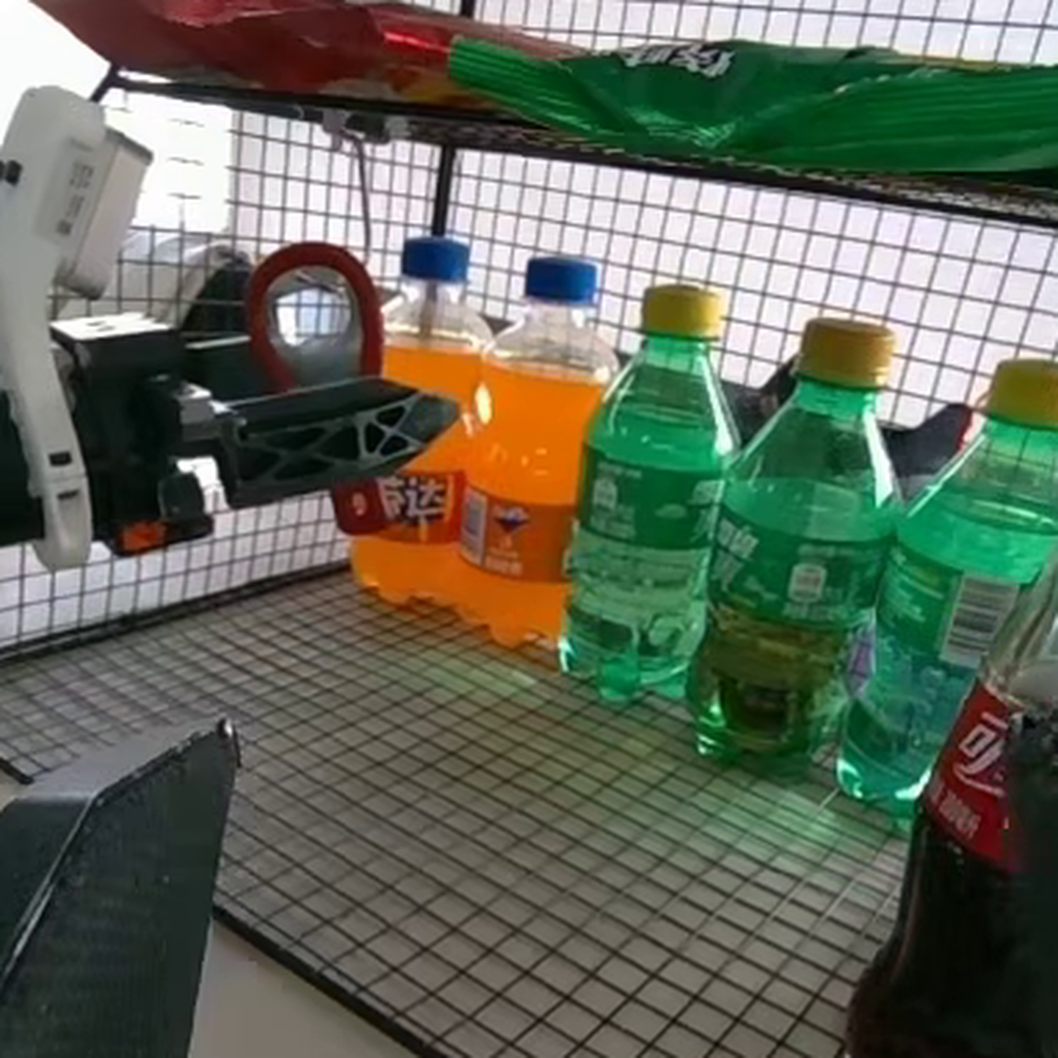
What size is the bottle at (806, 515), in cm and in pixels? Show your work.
Real size ≈ 15.8 cm
Endpoints: (745, 762), (855, 322)
Size in the image = sqrt((855 - 745)^2 + (762 - 322)^2) = 454 px
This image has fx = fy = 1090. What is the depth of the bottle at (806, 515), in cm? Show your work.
Distance from the camera = focal length * real size / size in the image = 1090 * 15.8 / 454 = 37.9 cm
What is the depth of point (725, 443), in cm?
40.9
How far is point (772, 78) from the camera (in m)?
0.22
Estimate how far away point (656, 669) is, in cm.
43.5
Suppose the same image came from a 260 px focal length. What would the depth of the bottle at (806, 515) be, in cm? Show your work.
Distance from the camera = focal length * real size / size in the image = 260 * 15.8 / 454 = 9.0 cm
